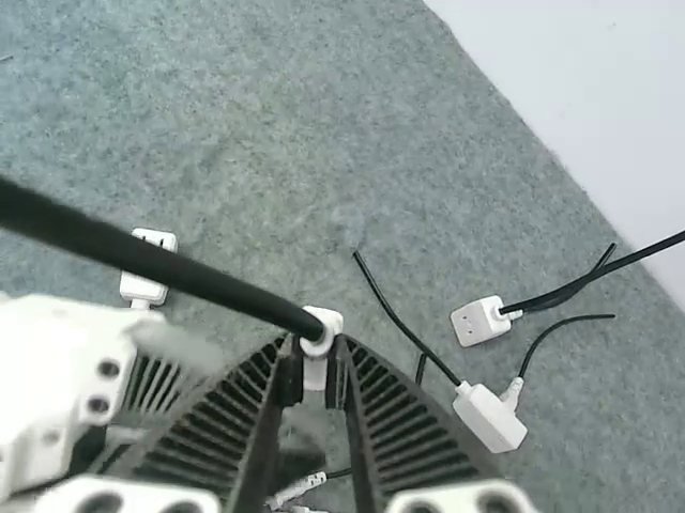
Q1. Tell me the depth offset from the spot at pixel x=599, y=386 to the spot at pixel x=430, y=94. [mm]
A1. 68

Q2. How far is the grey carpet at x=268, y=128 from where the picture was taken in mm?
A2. 418

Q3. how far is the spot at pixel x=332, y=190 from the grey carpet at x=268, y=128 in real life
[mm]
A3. 78

